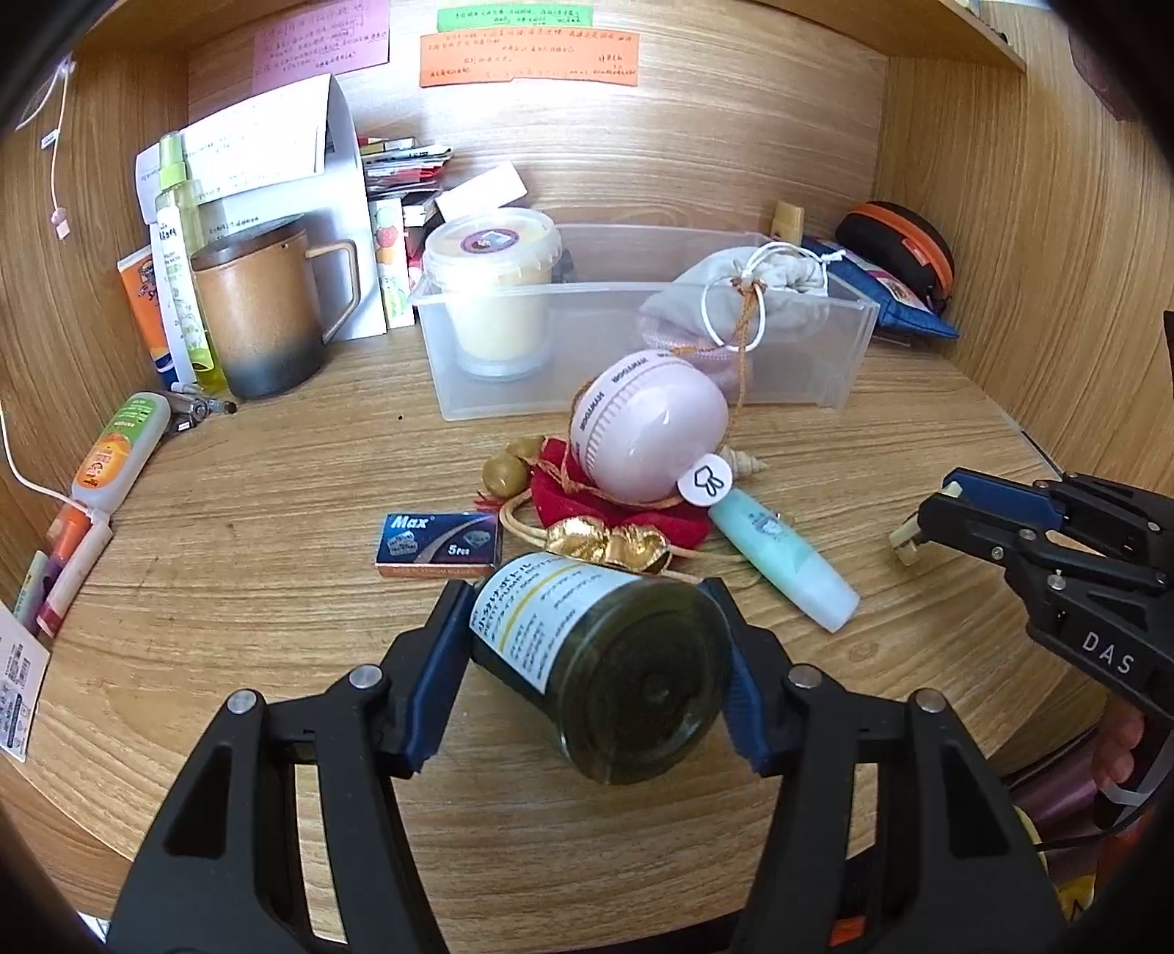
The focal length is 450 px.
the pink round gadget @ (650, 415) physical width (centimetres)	5.7
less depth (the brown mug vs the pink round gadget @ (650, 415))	pink round gadget
